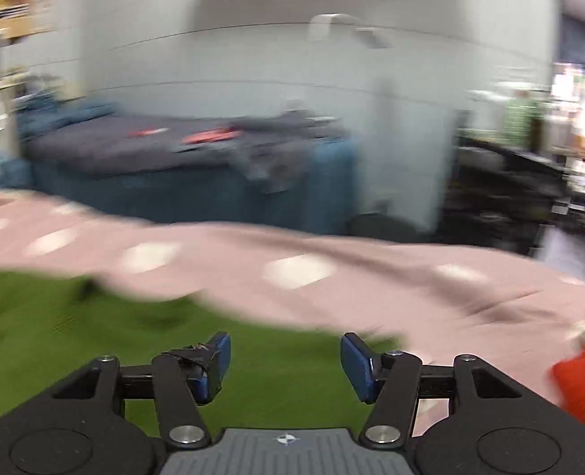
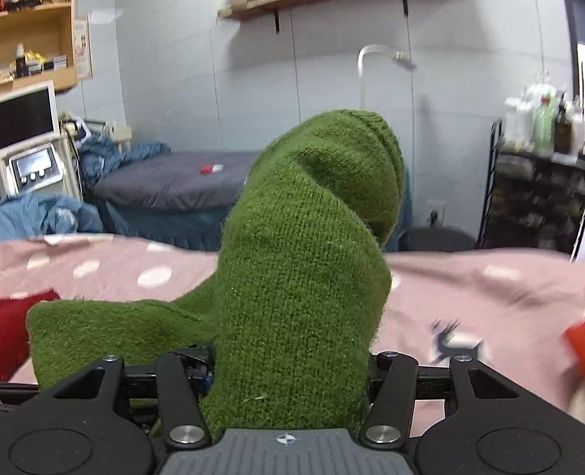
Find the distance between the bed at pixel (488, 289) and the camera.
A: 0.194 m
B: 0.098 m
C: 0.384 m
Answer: C
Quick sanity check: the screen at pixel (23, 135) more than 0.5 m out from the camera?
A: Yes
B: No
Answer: A
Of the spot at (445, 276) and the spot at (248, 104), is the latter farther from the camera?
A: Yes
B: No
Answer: A
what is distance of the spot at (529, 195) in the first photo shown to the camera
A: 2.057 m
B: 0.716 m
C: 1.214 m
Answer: B
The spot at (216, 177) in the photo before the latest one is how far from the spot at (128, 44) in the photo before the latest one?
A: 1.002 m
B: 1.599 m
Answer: B
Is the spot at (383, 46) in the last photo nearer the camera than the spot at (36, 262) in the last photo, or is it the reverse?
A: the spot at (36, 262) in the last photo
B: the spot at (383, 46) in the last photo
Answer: A
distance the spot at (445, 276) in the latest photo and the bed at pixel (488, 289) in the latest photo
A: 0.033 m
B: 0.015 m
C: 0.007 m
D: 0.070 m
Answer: D
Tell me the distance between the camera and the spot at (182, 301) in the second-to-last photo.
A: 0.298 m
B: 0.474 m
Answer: A
